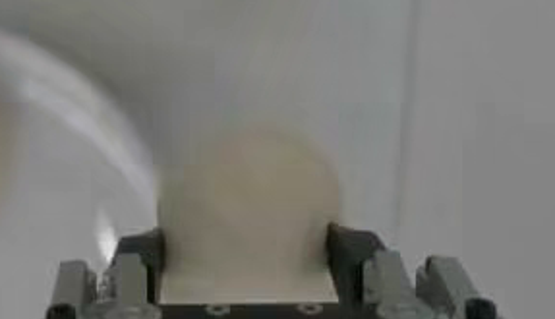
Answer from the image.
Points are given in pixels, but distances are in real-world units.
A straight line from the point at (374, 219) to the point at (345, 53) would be 0.13m long.
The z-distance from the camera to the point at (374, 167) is 0.49m.
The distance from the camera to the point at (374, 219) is 0.49m.
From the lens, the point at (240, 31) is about 0.43m away.
